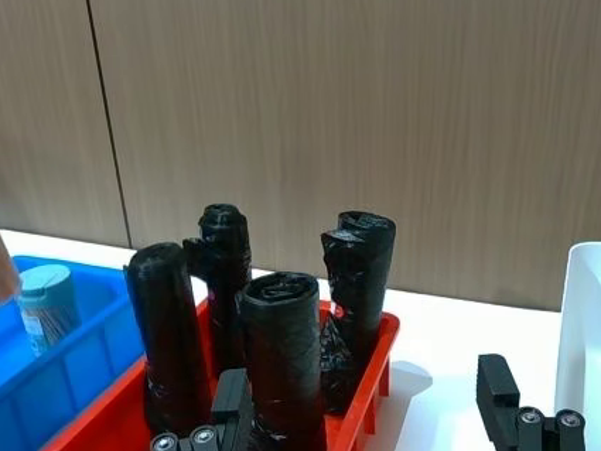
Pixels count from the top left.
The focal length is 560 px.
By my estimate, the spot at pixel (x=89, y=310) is 59.6 cm from the camera.
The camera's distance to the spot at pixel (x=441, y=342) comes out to 55.6 cm.
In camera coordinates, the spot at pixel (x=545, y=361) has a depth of 51.5 cm.
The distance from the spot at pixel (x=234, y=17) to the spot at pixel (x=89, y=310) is 34.4 cm.
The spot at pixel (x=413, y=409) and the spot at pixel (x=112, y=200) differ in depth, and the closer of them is the spot at pixel (x=413, y=409).
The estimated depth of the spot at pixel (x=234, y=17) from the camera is 60.3 cm.
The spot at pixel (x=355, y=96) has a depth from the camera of 58.5 cm.
